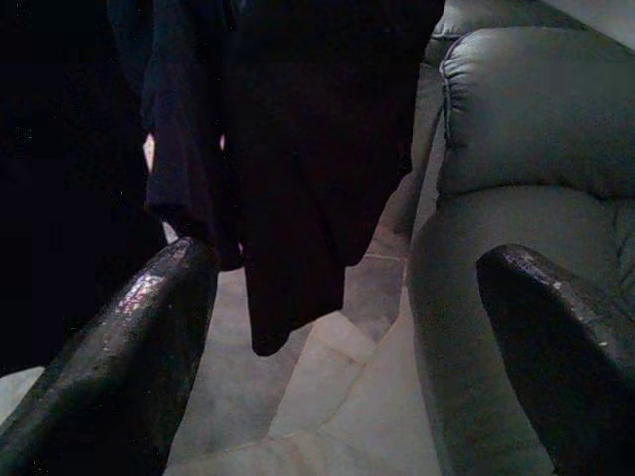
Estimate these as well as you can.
the point at [253, 169] distance from viewpoint ... 35 centimetres
depth of the point at [331, 431] ... 79 centimetres
depth to the point at [524, 319] ... 8 centimetres
nearer to lens (the point at [304, 430] / the point at [543, 423]) ... The point at [543, 423]
estimated depth of the point at [616, 410] ... 6 centimetres
camera range to the point at [104, 350] ... 6 centimetres
d(the point at [304, 430], the point at [616, 410]) ... 81 centimetres
